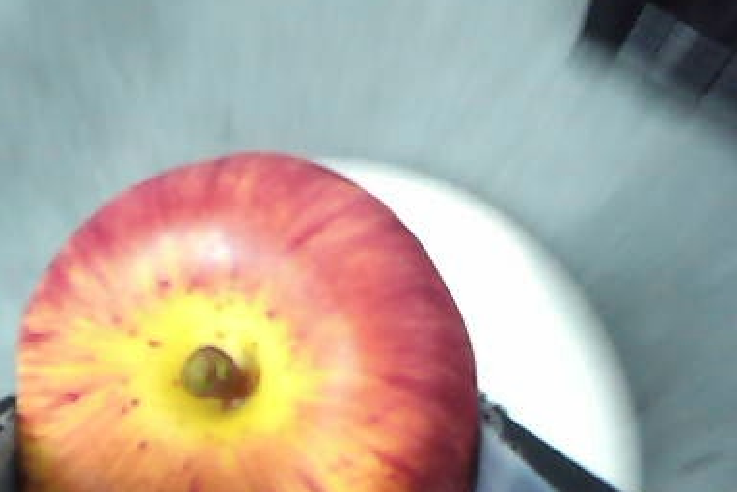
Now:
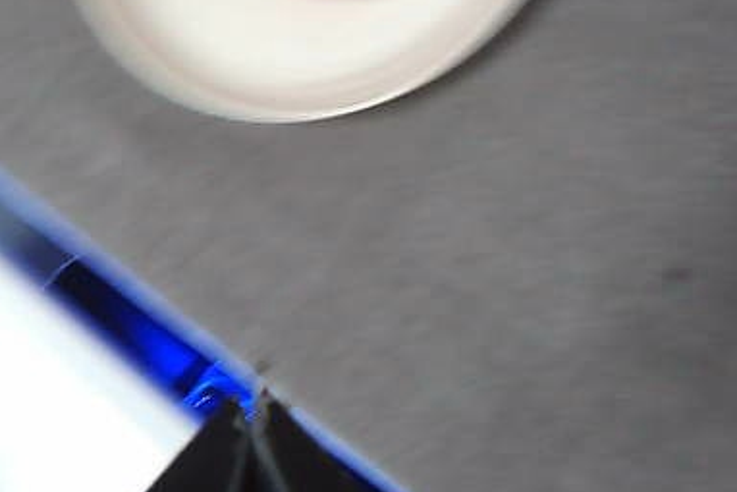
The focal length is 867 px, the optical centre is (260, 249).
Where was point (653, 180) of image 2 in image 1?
out of view
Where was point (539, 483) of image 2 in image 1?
out of view
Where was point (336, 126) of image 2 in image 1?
out of view
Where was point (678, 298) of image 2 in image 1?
out of view
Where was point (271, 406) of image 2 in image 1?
on the gripper
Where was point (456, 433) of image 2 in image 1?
out of view
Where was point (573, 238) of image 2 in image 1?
out of view
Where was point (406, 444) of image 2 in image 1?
out of view
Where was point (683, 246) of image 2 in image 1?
out of view
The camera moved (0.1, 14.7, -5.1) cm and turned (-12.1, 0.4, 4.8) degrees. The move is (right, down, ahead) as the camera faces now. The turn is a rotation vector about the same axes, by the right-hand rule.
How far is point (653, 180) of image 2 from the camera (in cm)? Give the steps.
In image 1: out of view, so can't triangulate
Depth by eye ≈ 33.3 cm
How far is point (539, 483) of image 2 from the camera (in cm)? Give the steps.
In image 1: out of view, so can't triangulate
Depth by eye ≈ 33.1 cm
